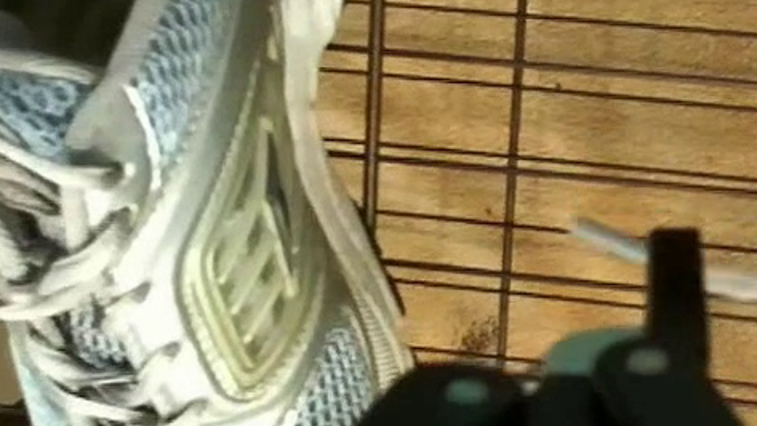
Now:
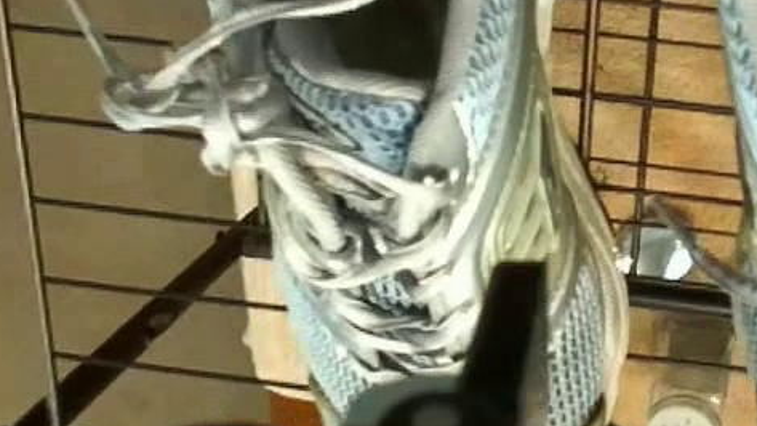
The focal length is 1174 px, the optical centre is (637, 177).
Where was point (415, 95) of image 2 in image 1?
[82, 77]
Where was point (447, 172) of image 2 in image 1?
[119, 166]
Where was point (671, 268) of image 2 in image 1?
hidden
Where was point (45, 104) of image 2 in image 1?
out of view
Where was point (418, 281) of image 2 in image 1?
[103, 310]
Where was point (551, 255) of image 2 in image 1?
[286, 301]
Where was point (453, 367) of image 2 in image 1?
out of view
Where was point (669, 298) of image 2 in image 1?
out of view
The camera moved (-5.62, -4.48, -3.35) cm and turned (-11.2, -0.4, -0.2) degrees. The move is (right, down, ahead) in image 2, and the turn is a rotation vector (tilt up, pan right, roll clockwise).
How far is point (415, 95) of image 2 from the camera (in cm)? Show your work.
Match in image 1: (82, 77)
Lens distortion: small
Without the rotation = (82, 77) rotated by (11.2, 0.4, 0.2) degrees = (72, -162)
Disparity in x = 72 - 415 = -343 px
Pixels from centre = 72 - 637 = -565 px
Depth = (focal length * move right - pixels from centre * move ahead) / disparity = (1174 * (-5.62) - (-565) * (-3.35)) / (-343) = (-6597.88 - 1892.75) / (-343) = -8490.63 / (-343) = 24.8 cm
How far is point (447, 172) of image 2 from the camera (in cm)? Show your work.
Match in image 1: (119, 166)
Lens distortion: small
Without the rotation = (119, 166) rotated by (11.2, 0.4, 0.2) degrees = (118, -68)
Disparity in x = 118 - 447 = -329 px
Pixels from centre = 118 - 637 = -519 px
Depth = (focal length * move right - pixels from centre * move ahead) / disparity = (1174 * (-5.62) - (-519) * (-3.35)) / (-329) = (-6597.88 - 1738.65) / (-329) = -8336.53 / (-329) = 25.3 cm
